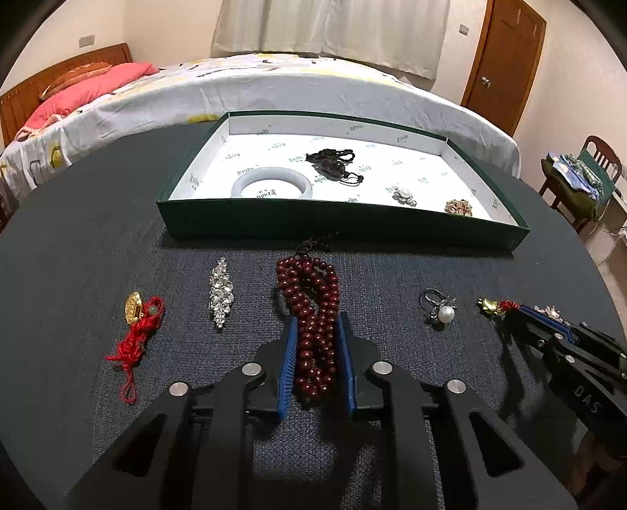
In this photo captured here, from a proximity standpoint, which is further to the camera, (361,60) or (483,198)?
(361,60)

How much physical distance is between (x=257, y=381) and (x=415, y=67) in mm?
2100

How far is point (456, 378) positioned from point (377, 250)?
107 millimetres

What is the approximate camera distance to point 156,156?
0.888ft

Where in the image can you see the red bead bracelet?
[310, 309]

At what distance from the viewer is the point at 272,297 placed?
14.3 centimetres

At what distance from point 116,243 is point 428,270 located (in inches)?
10.09

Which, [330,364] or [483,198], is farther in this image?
[483,198]

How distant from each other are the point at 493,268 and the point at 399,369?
6.93 inches

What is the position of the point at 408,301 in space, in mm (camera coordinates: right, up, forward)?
(62, -31, 149)

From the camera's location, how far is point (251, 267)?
15.6 cm

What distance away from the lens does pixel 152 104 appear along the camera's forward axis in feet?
1.26

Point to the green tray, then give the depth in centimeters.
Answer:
[342, 226], 16.4 centimeters

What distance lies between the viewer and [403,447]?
4.2cm

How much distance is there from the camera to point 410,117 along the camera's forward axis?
1.448 feet

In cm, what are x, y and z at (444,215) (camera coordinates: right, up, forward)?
(9.5, 2.9, 15.7)

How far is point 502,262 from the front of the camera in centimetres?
18.8

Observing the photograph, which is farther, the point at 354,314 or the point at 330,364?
the point at 354,314

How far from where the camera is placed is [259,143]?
10.99 inches
